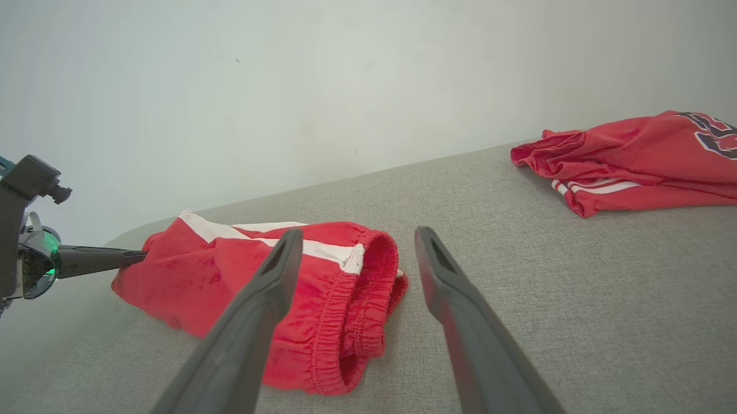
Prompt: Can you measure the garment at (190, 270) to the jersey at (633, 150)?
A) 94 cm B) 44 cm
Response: B

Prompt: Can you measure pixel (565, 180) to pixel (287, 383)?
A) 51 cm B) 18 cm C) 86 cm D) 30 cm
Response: D

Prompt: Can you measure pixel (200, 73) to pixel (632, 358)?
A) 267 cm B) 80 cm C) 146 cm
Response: B

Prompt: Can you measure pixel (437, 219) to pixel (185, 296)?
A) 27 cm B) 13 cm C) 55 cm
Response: A

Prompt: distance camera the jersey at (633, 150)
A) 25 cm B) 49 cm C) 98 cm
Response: A

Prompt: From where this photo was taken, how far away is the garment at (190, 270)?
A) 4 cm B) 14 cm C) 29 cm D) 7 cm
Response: C

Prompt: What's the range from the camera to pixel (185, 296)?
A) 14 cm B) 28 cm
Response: B

